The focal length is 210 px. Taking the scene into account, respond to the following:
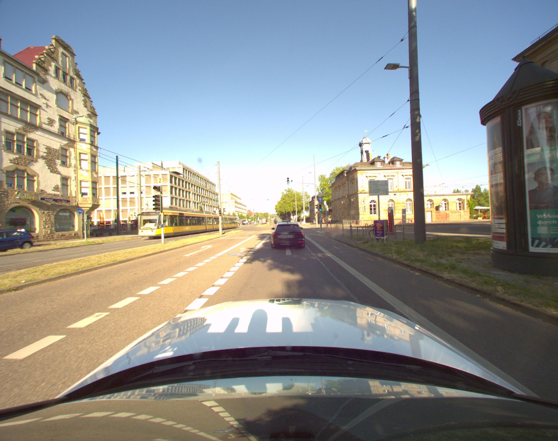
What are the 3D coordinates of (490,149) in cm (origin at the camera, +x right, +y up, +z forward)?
(557, 184, 561)

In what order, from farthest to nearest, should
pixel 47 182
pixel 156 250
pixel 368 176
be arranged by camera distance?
pixel 368 176 > pixel 47 182 > pixel 156 250

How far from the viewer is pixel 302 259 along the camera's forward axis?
8146mm

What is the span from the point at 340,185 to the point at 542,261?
147 ft

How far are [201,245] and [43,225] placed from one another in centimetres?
2316

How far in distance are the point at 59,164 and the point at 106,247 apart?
19.7m

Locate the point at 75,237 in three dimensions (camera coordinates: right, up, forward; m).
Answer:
(-26.43, -2.33, 26.62)

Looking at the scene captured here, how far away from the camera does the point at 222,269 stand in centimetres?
678

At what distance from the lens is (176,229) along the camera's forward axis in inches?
940

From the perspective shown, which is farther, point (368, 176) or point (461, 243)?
point (368, 176)

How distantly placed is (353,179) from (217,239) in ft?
103

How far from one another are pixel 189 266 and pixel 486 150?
31.5ft

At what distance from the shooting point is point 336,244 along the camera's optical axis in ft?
41.1

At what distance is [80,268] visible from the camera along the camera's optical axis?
21.2ft

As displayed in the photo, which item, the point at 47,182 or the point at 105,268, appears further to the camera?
the point at 47,182

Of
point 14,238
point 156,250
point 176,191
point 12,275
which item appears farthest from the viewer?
point 176,191

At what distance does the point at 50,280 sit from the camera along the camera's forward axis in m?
5.46

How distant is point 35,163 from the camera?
74.3 feet

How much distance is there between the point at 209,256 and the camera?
911 cm

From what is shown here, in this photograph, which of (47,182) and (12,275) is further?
(47,182)

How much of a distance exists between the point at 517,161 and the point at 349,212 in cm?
3934

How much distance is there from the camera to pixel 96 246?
16040 millimetres

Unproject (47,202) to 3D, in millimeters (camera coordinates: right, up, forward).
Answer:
(-26718, 1902, 23672)
